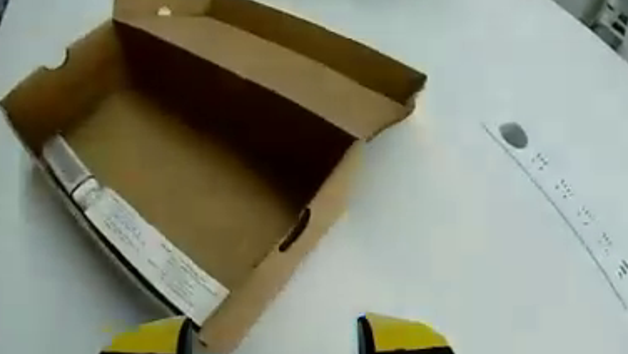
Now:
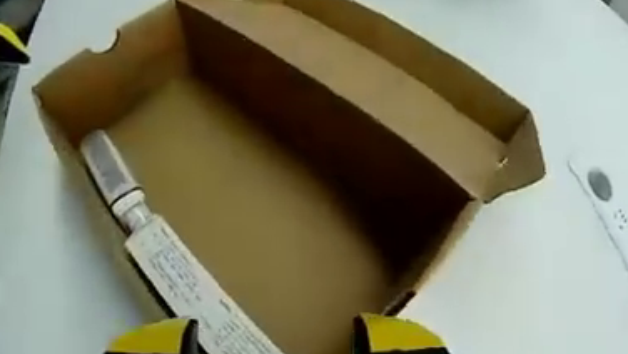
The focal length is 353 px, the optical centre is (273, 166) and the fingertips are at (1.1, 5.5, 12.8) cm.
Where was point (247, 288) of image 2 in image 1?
[182, 232]
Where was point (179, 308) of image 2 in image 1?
[130, 254]
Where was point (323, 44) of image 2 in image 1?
[240, 44]
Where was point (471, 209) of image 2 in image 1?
[356, 147]
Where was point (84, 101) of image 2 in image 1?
[43, 109]
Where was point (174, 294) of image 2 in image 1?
[124, 243]
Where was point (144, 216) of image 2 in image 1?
[98, 197]
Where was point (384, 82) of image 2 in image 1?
[292, 68]
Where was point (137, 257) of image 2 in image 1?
[94, 221]
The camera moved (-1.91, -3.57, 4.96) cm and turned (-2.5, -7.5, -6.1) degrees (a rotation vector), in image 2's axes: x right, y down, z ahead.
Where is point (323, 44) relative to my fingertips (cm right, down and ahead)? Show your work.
Same point in image 1: (240, 44)
Lens distortion: too large to triangulate
Estimated depth ≈ 29.0 cm
Right of the camera ≈ 4.3 cm
Down from the camera ≈ -10.6 cm
Offset = (right, down, depth) − fingertips = (4.3, -10.6, 29.0) − (1.1, 5.5, 12.8) = (3.2, -16.1, 16.2) cm
If I closed now, would that point be between the fingertips? no
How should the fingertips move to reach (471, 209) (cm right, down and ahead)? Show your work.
Same point in image 1: (356, 147)
Lens distortion: too large to triangulate
Estimated depth ≈ 15.6 cm
Right of the camera ≈ 9.9 cm
Down from the camera ≈ 2.2 cm
Offset = (right, down, depth) − fingertips = (9.9, 2.2, 15.6) − (1.1, 5.5, 12.8) = (8.8, -3.3, 2.8) cm
If I closed now, would that point be between the fingertips? no
